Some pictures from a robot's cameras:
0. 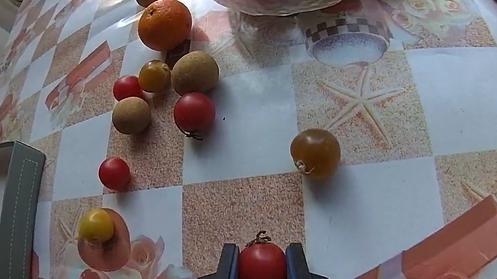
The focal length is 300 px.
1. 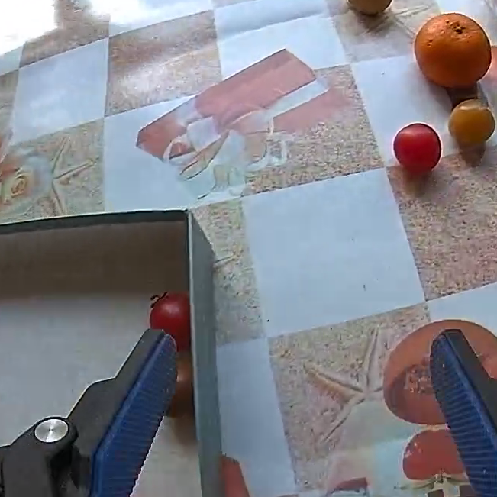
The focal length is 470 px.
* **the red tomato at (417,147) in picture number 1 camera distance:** 19.8 cm
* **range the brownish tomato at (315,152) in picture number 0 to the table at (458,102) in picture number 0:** 8.5 cm
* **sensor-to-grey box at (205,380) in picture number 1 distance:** 15.7 cm
